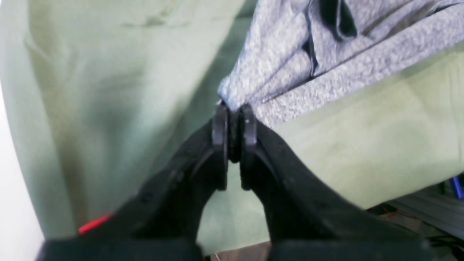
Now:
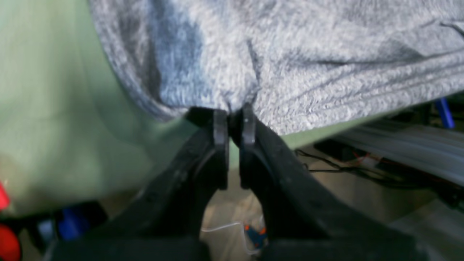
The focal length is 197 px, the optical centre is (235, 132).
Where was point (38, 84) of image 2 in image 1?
hidden
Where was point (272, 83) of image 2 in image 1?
hidden
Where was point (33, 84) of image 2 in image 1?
hidden
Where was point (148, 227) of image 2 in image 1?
on the gripper
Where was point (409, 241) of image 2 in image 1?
on the gripper
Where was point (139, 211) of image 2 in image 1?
on the gripper
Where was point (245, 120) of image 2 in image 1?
on the gripper
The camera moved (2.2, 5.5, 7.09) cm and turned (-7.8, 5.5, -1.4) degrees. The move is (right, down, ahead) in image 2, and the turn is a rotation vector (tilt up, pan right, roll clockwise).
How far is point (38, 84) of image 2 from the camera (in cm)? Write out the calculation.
In image 1: hidden, so can't triangulate
Depth by eye ≈ 11.6 cm
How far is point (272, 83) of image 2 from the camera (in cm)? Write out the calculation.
In image 1: hidden, so can't triangulate
Depth by eye ≈ 13.8 cm
